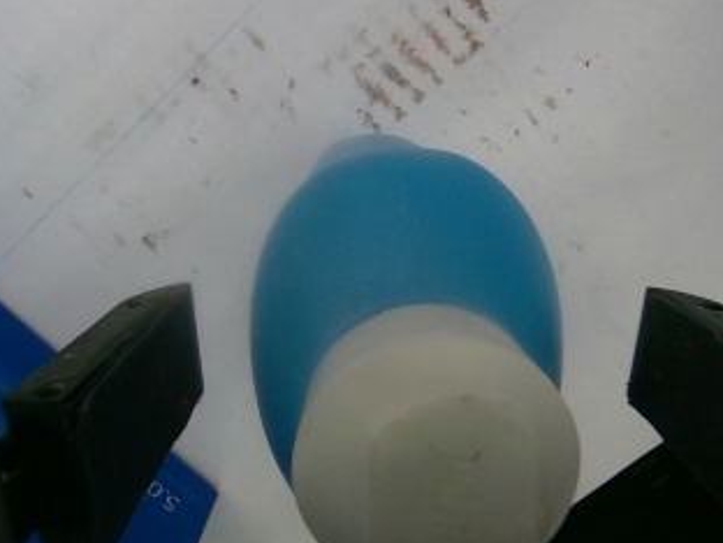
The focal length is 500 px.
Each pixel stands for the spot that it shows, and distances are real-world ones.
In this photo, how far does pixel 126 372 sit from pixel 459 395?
0.161 ft

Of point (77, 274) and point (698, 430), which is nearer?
point (698, 430)

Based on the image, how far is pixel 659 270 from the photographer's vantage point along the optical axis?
0.800ft

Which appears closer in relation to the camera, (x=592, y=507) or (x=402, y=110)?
(x=402, y=110)

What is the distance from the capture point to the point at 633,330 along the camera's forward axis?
251mm

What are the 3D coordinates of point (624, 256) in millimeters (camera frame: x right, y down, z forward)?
(127, -7, 242)

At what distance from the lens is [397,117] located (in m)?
0.223

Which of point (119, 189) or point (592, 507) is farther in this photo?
point (592, 507)

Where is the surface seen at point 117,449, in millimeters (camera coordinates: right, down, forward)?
(-33, 24, 68)

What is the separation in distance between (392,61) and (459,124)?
0.040m

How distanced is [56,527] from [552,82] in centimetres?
23.2

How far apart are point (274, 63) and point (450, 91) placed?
77 millimetres

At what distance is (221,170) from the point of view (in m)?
0.226

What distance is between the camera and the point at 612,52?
22.0 cm

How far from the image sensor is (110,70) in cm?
21.4

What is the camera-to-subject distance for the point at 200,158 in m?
0.225

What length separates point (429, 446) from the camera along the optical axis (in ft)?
0.149

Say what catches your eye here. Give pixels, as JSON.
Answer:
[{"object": "bottle", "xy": [399, 263]}]
